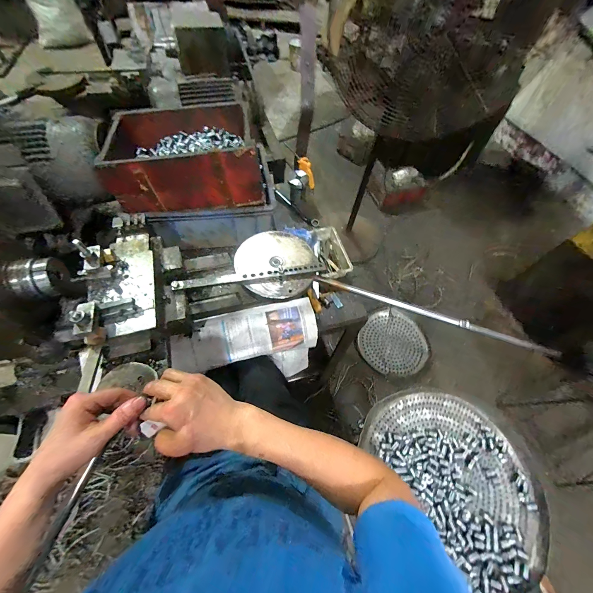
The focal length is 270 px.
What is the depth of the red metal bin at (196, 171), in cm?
71.7
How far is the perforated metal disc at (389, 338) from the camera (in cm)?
143.5
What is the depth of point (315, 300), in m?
0.68
